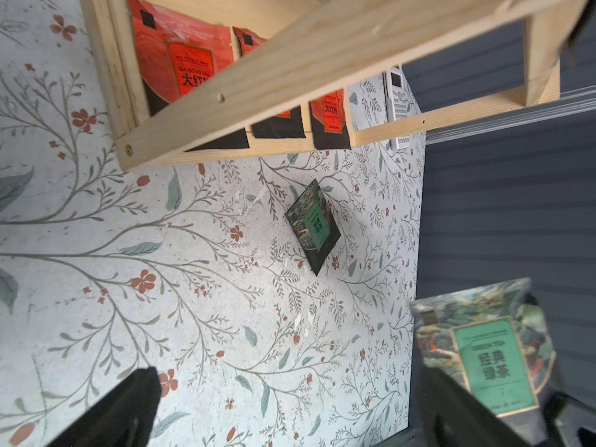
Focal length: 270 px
I'm wondering whether the green label at [492, 357] is less wide than 0.7 inches. no
